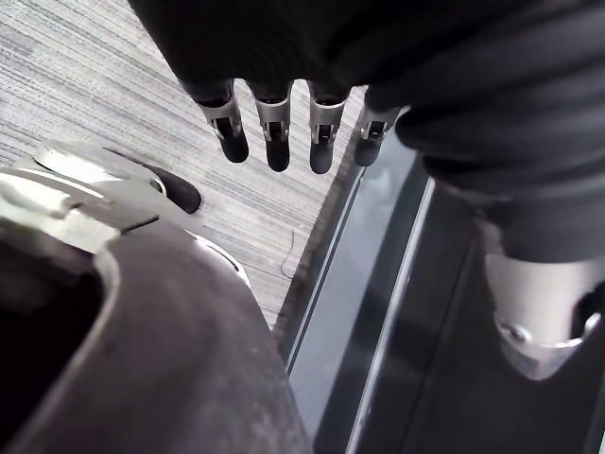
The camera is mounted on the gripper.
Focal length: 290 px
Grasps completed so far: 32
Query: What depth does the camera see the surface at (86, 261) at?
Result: 8 centimetres
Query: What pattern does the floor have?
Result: Fine streaky lines
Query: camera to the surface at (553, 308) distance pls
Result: 8 centimetres
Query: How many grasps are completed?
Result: 32 grasps
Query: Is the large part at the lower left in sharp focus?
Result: No, it looks blurry.
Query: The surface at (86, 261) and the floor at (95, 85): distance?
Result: 57 centimetres
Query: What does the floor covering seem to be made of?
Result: It seems to be made of carpet.
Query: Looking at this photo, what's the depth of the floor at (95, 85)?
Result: 49 centimetres
